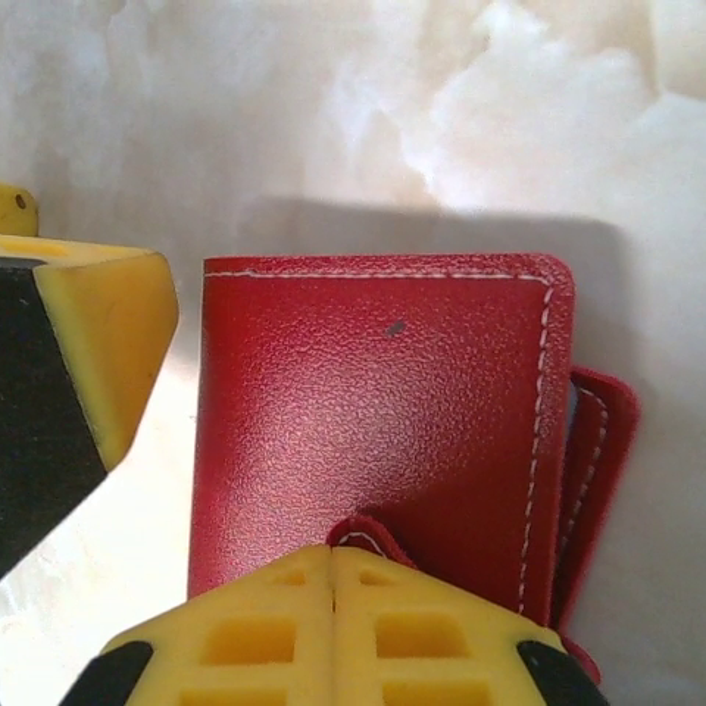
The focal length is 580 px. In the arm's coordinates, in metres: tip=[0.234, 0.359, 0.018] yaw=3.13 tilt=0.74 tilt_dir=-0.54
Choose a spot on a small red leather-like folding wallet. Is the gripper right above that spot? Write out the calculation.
Small red leather-like folding wallet: pixel (372, 405)
Where the gripper would land: (398, 541)
Gap right in the image ≈ 0.006 m, ignoring height (the point only appears left of the landing spot because of the viewpoint)
Gap up in the image ≈ 0.029 m
Image right, in the arm's axes = (cos(yaw), sin(yaw)) = (cos(3.13), sin(3.13)) = (-1.000, 0.012)
Image up, in the arm's axes = (-sin(yaw), cos(yaw)) = (-0.012, -1.000)
Move = gap right · image right + gap up · image up = 0.006 · (-1.000, 0.012) + 0.029 · (-0.012, -1.000) = (-0.006, -0.029) m
New position = tip + move = (0.234, 0.359) + (-0.006, -0.029) = (0.228, 0.330) m
Distance to move = √((-0.006)² + (-0.029)²) = 0.030 m
Lined up (within 0.02 m)? 0.030 ≥ 0.02, so no
